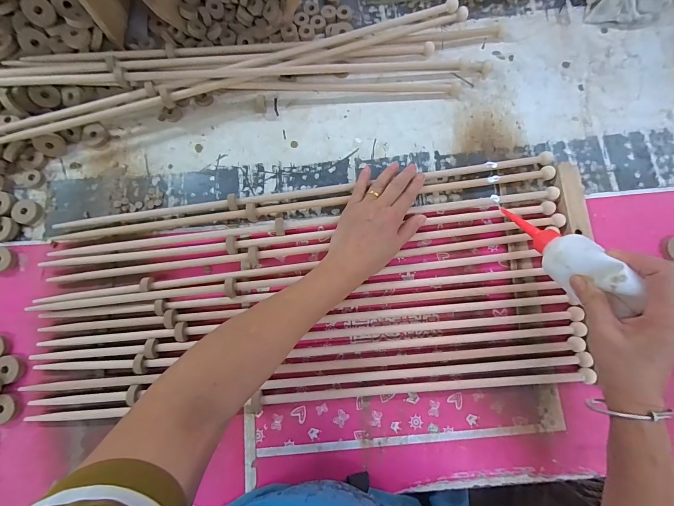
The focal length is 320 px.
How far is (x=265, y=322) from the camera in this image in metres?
0.328

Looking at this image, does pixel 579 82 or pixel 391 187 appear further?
pixel 579 82

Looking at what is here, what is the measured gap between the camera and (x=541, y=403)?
0.407 m

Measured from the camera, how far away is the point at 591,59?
49.7 centimetres

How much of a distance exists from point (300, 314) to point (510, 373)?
0.930ft

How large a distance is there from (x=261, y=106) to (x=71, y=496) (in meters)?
0.465

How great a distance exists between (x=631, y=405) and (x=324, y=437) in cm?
31.9

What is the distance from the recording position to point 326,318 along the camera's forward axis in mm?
432

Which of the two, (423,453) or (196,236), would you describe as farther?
(196,236)

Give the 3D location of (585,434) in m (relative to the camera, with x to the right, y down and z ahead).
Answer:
(0.305, 0.222, 0.394)

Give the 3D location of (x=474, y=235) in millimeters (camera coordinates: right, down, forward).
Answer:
(194, -25, 452)

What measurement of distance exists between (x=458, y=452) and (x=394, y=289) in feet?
0.706

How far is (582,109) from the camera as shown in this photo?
48.4 cm

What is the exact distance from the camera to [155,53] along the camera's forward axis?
450mm

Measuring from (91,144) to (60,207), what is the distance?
0.331 feet

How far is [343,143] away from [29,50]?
1.479ft

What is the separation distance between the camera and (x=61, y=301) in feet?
1.389

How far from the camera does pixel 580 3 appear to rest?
512 millimetres

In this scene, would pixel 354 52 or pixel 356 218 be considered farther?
pixel 354 52

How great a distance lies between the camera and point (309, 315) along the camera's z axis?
0.351 metres

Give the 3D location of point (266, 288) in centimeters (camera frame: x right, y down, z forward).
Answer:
(-9.8, 4.9, 44.4)
